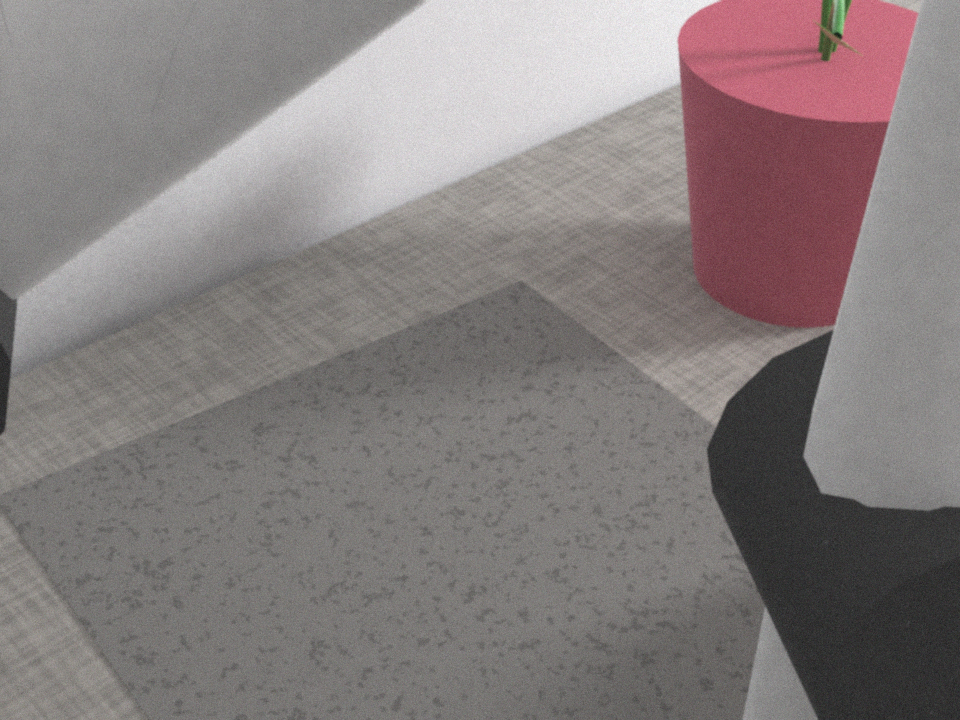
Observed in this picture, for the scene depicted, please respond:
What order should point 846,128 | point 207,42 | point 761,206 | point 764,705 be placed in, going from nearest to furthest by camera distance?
point 207,42 → point 764,705 → point 846,128 → point 761,206

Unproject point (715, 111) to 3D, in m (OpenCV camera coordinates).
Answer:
(0.100, -0.106, 0.627)

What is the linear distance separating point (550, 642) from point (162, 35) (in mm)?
343

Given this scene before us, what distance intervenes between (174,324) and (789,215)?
0.924ft

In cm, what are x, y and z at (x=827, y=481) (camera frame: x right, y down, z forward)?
(7.6, 2.6, 32.1)

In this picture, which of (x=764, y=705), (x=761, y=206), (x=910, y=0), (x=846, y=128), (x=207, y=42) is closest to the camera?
(x=207, y=42)

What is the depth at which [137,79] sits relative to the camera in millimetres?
235

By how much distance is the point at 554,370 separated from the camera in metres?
0.66

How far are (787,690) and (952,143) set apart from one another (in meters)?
0.15

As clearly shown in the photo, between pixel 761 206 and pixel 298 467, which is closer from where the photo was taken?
pixel 298 467

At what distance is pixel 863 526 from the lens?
1.017 ft

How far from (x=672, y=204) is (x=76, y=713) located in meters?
0.41

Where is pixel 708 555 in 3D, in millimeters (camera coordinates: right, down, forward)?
(88, 75, 565)

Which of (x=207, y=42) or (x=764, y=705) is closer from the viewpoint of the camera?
(x=207, y=42)

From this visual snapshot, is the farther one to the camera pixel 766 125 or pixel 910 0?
pixel 910 0

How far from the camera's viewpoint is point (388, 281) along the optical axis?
27.89 inches

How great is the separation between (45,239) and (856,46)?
48.0 cm

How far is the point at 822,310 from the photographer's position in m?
0.68

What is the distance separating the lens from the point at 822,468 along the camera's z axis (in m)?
0.32

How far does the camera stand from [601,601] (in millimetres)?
545

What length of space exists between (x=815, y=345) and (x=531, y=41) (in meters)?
0.47

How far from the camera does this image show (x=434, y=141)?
76.9 cm

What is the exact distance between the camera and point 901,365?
29.2 cm
